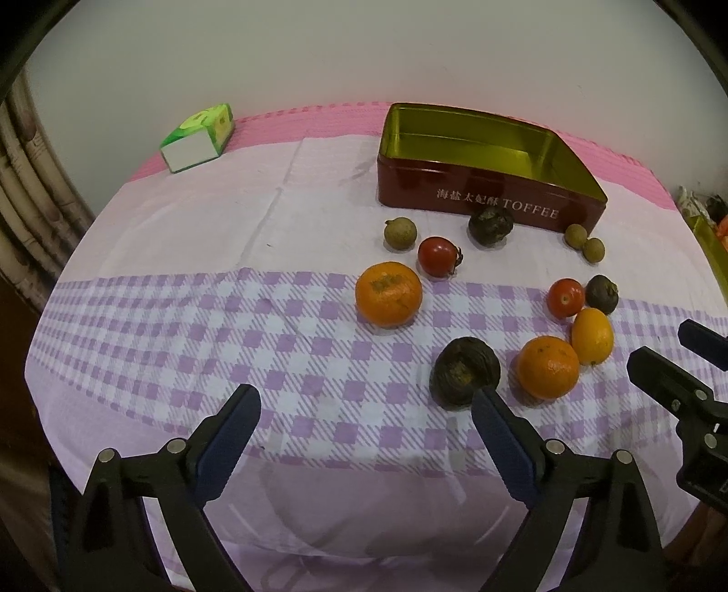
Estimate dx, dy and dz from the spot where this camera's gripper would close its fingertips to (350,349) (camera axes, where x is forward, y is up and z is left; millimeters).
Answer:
(50, 8, 9)

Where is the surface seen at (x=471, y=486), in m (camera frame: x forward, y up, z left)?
(0.129, -0.102, -0.061)

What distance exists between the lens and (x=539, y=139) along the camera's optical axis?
28.6cm

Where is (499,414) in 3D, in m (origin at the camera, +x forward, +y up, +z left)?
(0.083, -0.036, -0.046)

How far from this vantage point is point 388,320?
6.71 inches

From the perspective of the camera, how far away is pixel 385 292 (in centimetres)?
16.5

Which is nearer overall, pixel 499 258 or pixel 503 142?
pixel 499 258

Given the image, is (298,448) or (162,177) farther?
(162,177)

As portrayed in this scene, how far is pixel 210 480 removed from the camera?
62 mm

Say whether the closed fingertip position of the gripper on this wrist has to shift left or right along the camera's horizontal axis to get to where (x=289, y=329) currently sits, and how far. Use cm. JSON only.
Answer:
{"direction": "left", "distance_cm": 5.2}

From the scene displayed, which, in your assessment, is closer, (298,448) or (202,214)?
(298,448)

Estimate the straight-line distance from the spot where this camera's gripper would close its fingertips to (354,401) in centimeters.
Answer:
3.8

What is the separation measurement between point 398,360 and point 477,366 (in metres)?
0.050

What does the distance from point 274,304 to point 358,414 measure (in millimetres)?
100

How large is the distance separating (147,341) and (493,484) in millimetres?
281

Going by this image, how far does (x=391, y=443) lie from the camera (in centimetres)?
14.7

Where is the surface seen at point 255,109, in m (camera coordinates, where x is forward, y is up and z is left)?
(0.426, 0.398, 0.220)

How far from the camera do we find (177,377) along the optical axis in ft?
0.563

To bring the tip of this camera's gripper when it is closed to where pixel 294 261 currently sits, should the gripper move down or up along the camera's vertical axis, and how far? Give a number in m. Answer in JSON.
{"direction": "up", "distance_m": 0.073}

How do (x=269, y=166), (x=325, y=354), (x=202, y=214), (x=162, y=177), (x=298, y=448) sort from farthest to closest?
(x=162, y=177) > (x=269, y=166) > (x=202, y=214) > (x=325, y=354) > (x=298, y=448)

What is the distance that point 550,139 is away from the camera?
0.909 ft

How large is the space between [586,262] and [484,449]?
205 mm

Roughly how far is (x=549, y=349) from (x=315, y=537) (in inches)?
6.78

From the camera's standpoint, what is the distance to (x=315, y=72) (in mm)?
367

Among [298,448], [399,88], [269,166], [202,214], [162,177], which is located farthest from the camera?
[399,88]

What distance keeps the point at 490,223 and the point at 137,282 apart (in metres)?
0.347

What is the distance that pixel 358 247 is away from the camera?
0.737 feet
